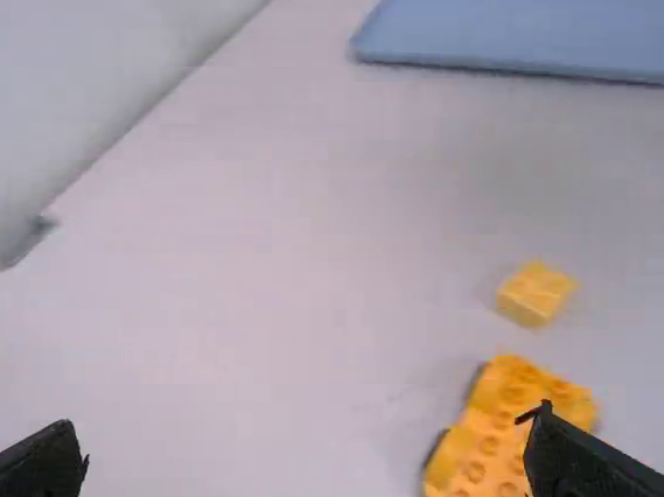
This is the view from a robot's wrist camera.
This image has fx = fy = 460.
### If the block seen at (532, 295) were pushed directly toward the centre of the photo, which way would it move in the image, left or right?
left

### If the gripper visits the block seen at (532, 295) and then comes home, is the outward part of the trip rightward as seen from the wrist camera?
yes

